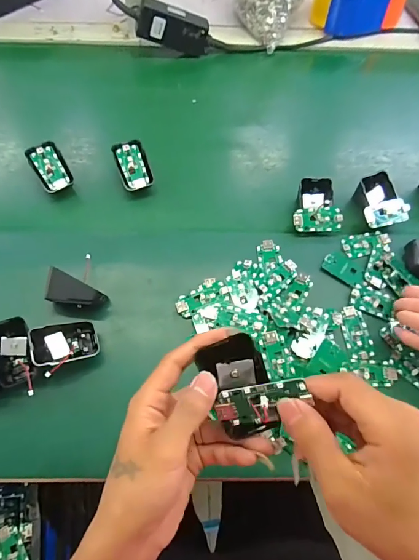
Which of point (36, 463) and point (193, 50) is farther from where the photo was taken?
point (193, 50)

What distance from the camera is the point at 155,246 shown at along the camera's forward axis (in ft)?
1.78

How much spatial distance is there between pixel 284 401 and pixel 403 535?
0.10 m

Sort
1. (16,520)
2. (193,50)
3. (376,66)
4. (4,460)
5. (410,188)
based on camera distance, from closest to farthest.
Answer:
(4,460) → (16,520) → (410,188) → (193,50) → (376,66)

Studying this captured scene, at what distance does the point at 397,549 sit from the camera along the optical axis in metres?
0.21

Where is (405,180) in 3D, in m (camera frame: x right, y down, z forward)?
(0.289, -0.146, 0.582)

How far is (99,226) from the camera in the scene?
21.24 inches

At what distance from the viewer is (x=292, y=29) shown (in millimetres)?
728

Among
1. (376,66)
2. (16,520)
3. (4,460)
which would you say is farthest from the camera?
(376,66)

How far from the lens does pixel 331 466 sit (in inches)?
8.64

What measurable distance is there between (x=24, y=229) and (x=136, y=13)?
15.92 inches

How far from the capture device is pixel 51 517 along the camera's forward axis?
1.381 ft

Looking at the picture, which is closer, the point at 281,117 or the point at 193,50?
the point at 193,50

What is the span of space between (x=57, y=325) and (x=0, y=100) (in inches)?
24.61

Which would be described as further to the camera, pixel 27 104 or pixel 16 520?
pixel 27 104

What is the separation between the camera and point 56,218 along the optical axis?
52.8cm

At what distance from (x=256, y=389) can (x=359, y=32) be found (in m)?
0.76

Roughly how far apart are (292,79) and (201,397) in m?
0.71

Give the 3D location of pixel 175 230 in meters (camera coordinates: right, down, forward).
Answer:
(-0.052, -0.072, 0.559)

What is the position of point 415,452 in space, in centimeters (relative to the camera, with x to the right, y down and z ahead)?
(11.2, 9.5, 20.6)

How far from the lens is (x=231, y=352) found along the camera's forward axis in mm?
264

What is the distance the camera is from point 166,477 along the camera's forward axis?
22.5 centimetres

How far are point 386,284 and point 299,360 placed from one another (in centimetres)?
15.8
